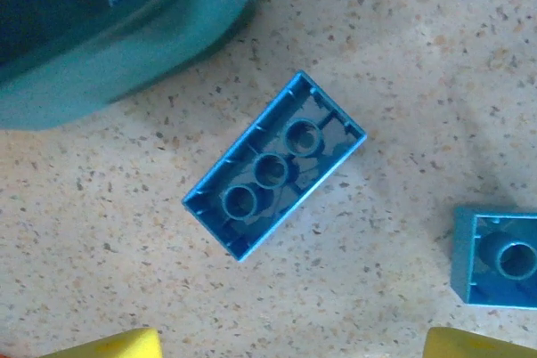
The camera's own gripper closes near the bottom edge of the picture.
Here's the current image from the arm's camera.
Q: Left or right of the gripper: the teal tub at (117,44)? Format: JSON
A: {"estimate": "left"}
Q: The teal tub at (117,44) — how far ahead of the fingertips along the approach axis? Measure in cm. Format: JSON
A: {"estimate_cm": 3.0}
